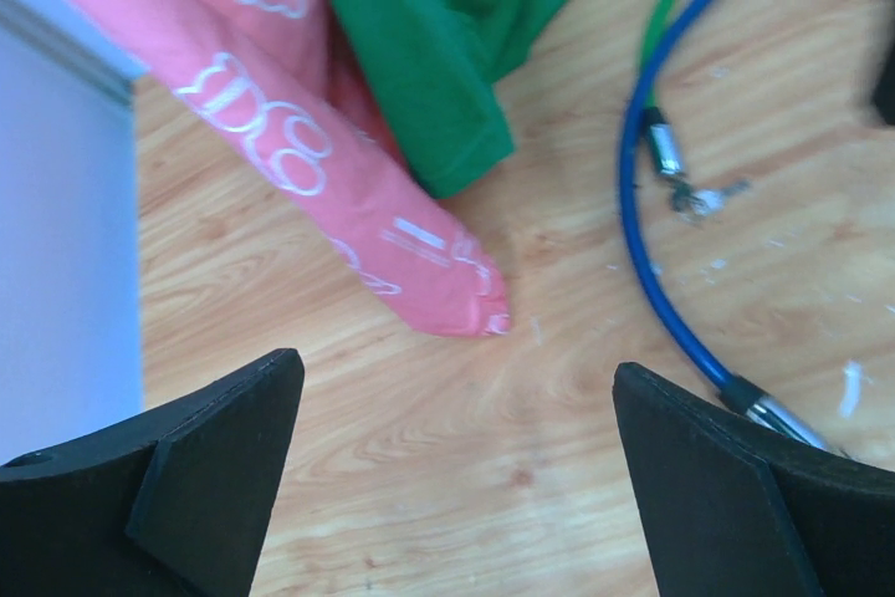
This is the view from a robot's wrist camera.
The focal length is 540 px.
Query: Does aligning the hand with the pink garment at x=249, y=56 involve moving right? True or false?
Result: False
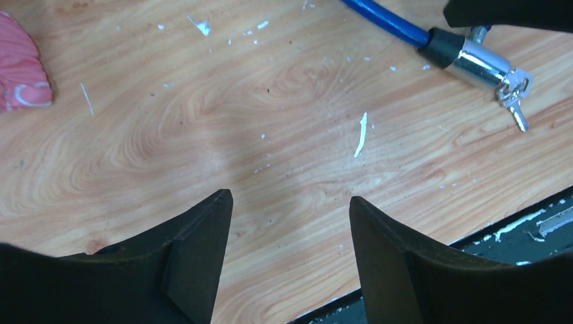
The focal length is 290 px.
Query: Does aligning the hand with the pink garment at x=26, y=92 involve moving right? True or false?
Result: False
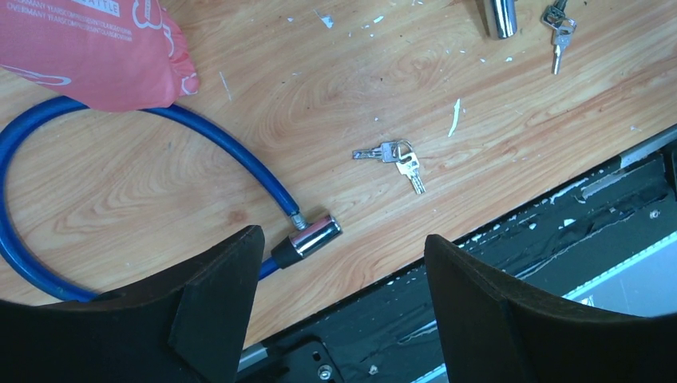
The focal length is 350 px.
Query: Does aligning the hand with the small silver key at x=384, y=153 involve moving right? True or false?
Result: True
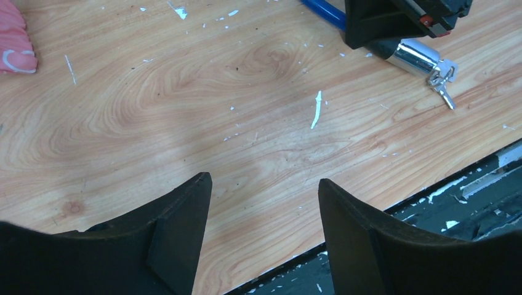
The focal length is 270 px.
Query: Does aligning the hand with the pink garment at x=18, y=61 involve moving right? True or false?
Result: False
